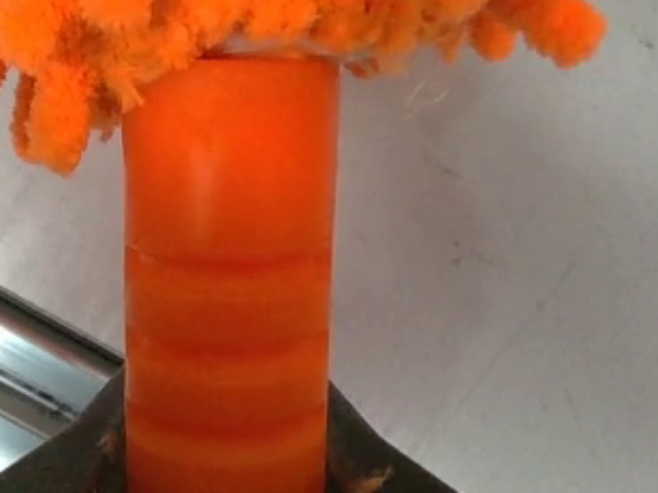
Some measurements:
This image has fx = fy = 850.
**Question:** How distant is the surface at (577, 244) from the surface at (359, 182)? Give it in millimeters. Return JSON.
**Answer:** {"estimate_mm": 50}

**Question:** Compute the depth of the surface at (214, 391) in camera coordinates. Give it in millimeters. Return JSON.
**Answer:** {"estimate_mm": 91}

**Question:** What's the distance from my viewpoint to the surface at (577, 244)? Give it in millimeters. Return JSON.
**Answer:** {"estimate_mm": 193}

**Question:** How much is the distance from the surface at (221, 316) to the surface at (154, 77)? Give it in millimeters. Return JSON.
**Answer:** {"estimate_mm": 26}

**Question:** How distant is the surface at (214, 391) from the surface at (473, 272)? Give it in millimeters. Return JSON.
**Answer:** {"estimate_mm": 108}

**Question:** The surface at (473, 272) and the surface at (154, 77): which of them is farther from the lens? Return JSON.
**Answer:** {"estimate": "surface at (473, 272)"}

